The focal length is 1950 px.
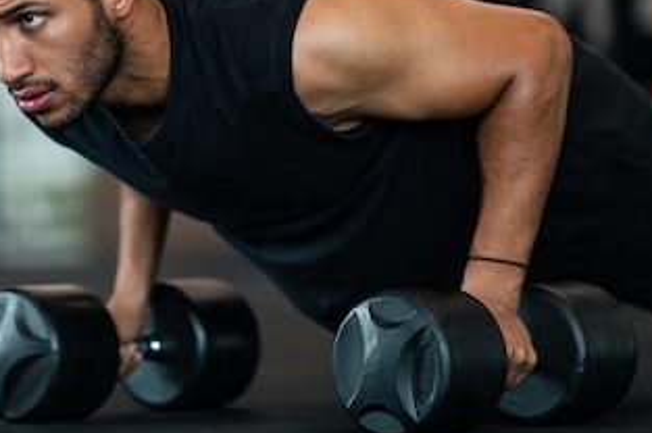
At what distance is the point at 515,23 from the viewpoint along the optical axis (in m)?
2.15

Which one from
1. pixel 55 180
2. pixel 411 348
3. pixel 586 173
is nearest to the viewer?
pixel 411 348

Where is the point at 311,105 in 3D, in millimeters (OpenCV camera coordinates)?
(-16, -120, 2098)

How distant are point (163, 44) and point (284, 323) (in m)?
2.21

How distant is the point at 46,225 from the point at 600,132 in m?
6.79

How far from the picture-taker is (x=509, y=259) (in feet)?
7.02

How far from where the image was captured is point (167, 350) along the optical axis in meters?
2.45

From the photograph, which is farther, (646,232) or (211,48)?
(646,232)

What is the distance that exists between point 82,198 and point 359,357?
714cm

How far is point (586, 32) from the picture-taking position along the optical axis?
28.3 feet

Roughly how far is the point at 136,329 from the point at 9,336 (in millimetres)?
206

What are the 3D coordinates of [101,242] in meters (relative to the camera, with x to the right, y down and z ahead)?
(-1.06, 0.12, 9.19)

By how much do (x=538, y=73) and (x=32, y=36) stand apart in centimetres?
55

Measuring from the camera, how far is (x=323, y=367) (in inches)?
124

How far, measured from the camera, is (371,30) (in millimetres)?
2036

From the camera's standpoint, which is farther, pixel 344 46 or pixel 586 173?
pixel 586 173

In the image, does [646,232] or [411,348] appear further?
[646,232]

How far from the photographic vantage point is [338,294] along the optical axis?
2404mm

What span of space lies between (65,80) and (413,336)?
449 mm

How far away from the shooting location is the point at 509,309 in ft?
6.97

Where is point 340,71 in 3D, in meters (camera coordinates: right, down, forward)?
(0.02, -0.15, 2.06)

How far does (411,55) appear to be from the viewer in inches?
81.0

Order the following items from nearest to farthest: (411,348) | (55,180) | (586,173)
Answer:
(411,348)
(586,173)
(55,180)
